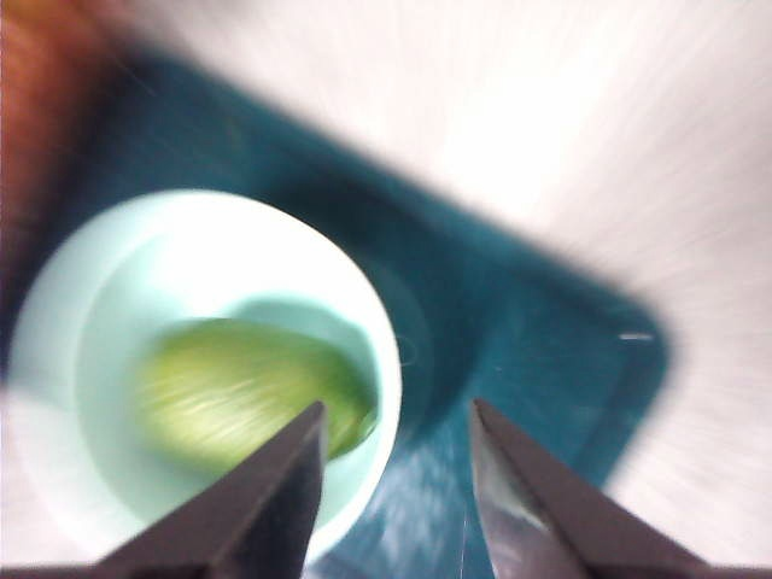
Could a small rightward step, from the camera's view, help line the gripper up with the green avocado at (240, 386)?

no

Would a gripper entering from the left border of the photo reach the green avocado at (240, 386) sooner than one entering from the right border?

yes

